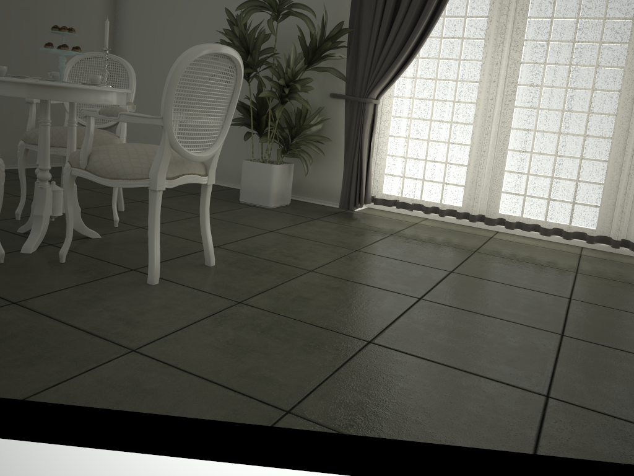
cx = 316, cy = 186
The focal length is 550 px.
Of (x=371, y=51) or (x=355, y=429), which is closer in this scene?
(x=355, y=429)

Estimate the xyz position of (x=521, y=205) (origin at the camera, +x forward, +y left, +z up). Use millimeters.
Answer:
(4022, -1506, -141)

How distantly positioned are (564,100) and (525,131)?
0.32 m

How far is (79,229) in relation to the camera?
9.72 ft

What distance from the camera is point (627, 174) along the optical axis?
364 centimetres

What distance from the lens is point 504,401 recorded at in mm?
1676

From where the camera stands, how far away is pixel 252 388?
1.61 meters

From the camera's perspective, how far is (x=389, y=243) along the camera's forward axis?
3594mm

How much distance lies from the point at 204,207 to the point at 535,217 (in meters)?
2.52

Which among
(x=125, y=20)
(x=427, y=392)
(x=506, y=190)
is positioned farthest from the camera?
(x=125, y=20)

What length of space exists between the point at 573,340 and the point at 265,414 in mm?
1402

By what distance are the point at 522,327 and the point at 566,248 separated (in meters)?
1.93

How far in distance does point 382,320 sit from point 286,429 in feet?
2.49

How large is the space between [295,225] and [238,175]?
1.57m

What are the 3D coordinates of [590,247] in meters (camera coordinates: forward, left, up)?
(4.08, -2.04, -0.46)

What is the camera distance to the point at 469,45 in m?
4.05

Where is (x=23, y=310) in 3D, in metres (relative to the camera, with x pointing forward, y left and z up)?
(1.99, 1.07, -0.45)

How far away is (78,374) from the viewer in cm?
159

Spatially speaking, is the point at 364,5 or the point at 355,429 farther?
the point at 364,5

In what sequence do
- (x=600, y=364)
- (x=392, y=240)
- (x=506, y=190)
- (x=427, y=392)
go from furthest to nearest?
(x=506, y=190) > (x=392, y=240) > (x=600, y=364) > (x=427, y=392)

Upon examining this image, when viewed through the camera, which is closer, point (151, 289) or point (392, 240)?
point (151, 289)

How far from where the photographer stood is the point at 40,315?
1.96 meters

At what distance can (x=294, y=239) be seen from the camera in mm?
3456
